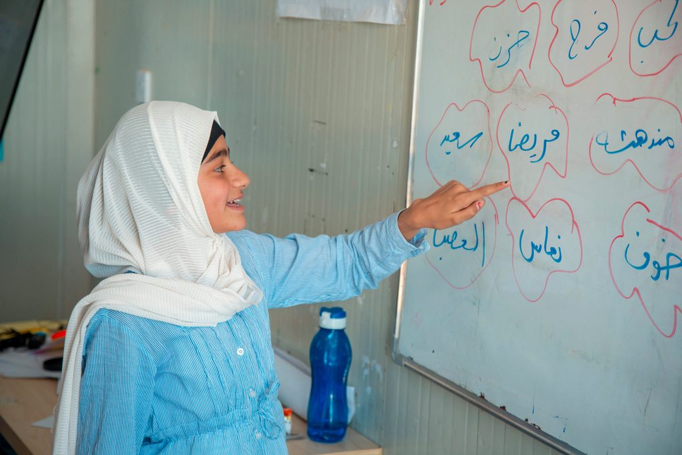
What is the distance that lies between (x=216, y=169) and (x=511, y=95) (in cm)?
56

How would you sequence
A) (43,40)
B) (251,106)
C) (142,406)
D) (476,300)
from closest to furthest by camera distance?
(142,406), (476,300), (251,106), (43,40)

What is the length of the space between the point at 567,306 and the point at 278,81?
124cm

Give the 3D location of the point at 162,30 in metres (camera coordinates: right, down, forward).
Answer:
(-0.71, -0.79, 2.90)

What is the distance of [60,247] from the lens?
3582 mm

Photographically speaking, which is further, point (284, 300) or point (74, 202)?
point (74, 202)

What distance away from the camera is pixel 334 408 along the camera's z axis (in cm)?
180

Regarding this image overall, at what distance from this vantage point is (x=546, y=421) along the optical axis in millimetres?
1270

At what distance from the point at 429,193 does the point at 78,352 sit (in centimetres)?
76

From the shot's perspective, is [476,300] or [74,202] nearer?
[476,300]

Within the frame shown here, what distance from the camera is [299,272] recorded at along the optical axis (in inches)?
59.6

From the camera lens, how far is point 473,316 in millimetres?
1438

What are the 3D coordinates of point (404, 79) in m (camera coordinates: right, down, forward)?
(0.14, -0.34, 1.65)

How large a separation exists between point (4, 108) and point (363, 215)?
1218 mm

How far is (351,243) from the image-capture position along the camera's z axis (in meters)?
1.50

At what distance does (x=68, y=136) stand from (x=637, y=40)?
9.83 ft

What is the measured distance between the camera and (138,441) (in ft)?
3.95

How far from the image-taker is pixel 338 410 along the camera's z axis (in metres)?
1.80

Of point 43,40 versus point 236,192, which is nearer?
point 236,192

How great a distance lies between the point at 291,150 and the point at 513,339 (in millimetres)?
1009

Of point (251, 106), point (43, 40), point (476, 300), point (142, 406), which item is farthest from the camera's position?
point (43, 40)

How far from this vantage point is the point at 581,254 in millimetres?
1202

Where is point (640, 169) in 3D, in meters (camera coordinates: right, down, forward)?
(0.45, -0.09, 1.10)
